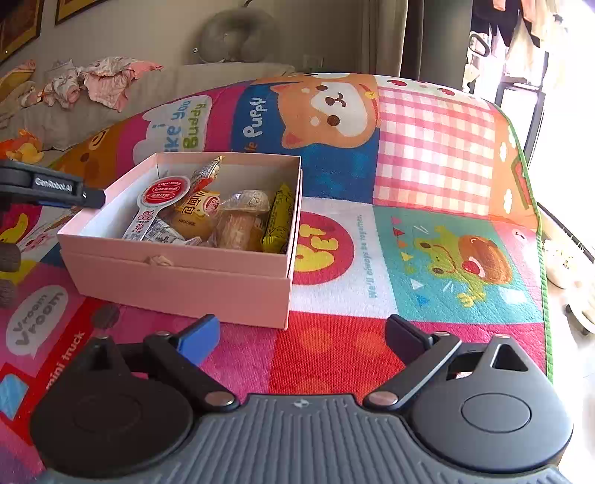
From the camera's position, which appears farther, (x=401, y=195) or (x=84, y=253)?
(x=401, y=195)

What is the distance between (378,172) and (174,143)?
292 millimetres

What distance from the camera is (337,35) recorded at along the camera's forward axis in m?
0.896

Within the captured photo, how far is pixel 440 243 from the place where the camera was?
1.046 ft

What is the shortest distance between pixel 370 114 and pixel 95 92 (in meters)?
1.175

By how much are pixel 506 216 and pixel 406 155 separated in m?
0.210

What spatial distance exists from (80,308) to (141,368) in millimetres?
180

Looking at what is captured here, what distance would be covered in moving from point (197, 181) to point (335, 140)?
185 mm

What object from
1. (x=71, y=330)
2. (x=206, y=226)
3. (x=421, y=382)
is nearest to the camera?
(x=421, y=382)

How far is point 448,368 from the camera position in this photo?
0.235ft

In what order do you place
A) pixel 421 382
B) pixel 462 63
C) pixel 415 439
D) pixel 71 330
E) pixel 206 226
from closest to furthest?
pixel 415 439 → pixel 421 382 → pixel 71 330 → pixel 206 226 → pixel 462 63

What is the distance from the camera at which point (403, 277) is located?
26.9 centimetres

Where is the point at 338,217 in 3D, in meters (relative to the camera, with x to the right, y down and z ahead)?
(0.043, -0.041, 0.343)

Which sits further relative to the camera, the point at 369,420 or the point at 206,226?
the point at 206,226

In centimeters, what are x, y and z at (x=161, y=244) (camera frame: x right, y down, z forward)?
(-9.2, -0.3, 16.5)

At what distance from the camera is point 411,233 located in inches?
12.96

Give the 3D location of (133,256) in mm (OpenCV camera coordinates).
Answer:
(-119, 5, 170)

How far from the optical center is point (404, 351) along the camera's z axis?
0.107m

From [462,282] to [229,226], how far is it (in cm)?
24.6

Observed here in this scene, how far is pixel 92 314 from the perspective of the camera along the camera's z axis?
0.185 m

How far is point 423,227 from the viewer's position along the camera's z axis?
33.9cm

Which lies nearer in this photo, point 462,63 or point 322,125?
point 322,125

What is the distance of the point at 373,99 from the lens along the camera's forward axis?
0.344m
